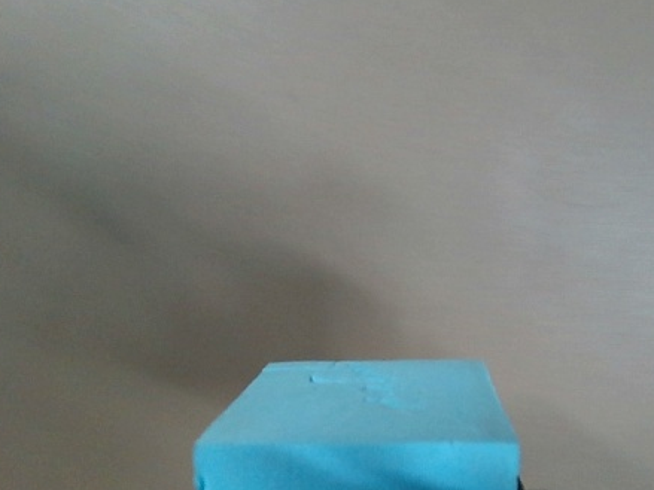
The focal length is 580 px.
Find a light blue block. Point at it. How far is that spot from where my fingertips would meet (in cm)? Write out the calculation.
Where the fingertips would meet: pixel (372, 455), depth ~ 16.4 cm
Light blue block: pixel (355, 480), depth ~ 10.8 cm
Forward = object depth - fingertip depth = 10.8 - 16.4 = -5.6 cm
Right of the fingertips ~ 0.0 cm
Down from the fingertips ~ -1.5 cm
Straight-line distance = sqrt(forward**2 + right**2 + down**2) = sqrt((-5.6)**2 + 0.0**2 + (-1.5)**2) = 5.8 cm
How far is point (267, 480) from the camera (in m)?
0.108
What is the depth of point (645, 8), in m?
0.246
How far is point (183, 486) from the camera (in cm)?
26.9
